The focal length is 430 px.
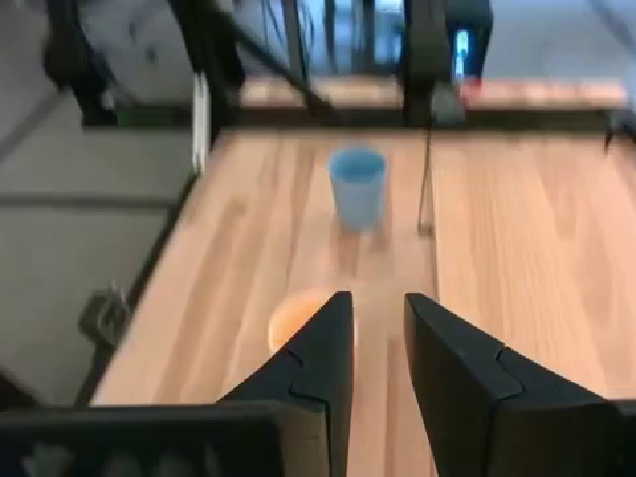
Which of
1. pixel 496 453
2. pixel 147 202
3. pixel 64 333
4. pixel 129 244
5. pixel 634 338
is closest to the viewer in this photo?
pixel 496 453

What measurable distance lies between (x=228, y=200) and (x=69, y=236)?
147.6 cm

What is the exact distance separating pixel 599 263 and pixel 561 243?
3.6cm

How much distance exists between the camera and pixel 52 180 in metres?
2.135

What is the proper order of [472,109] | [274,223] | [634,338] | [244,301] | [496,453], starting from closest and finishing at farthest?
[496,453], [634,338], [244,301], [274,223], [472,109]

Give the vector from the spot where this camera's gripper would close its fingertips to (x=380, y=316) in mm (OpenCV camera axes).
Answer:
(59, 76, 412)

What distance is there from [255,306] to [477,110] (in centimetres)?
51.9

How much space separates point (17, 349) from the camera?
59.16 inches

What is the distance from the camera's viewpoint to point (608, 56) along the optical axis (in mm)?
2532

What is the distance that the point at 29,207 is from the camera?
2016mm

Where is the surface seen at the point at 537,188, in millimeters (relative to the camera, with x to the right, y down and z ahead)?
(227, -52, 431)

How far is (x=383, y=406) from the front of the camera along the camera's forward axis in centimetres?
44.7

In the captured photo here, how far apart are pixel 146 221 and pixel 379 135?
139.1cm

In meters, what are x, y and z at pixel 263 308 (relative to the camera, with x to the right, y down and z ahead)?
(-0.067, 0.086, 0.545)

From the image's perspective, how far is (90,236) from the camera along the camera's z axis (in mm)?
1850

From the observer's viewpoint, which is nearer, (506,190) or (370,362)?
(506,190)

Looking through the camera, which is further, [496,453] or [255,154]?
[255,154]

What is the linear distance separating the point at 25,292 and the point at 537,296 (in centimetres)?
183.6

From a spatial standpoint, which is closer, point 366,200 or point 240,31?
point 366,200

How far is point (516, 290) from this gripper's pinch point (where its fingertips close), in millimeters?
288

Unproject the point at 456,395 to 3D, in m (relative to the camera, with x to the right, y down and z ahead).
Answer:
(0.024, 0.028, 0.075)

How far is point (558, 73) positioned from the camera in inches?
96.61

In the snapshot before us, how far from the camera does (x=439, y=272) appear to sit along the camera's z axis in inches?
14.82

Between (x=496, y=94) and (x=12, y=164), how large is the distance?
2.376m

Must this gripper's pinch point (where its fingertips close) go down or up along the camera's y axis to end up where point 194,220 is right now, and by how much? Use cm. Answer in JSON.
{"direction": "up", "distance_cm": 4.5}

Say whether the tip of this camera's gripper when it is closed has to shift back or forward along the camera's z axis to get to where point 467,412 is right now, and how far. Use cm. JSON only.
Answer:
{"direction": "back", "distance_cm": 3.8}

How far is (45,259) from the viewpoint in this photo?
70.19 inches
